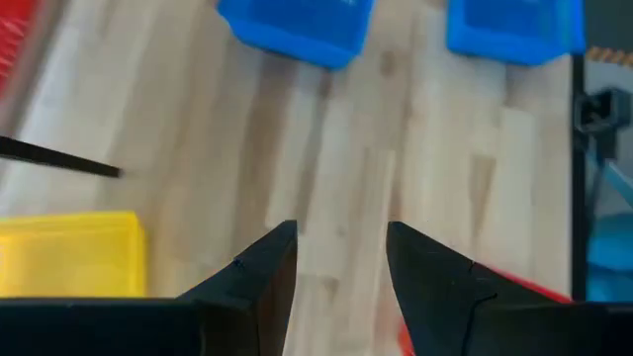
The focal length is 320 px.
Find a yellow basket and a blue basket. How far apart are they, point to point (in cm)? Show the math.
Yellow basket: pixel (71, 255), depth ≈ 31.6 cm
Blue basket: pixel (284, 30), depth ≈ 33.2 cm
Gap in the image plane ≈ 31.3 cm
Depth gap = 33.2 - 31.6 = 1.6 cm
Total distance = √(gap in the image plane² + depth gap²) = √(31.3² + 1.6²) = 31.3 cm
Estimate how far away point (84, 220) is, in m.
0.310
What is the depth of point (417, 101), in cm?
40.0
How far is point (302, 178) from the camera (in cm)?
36.3
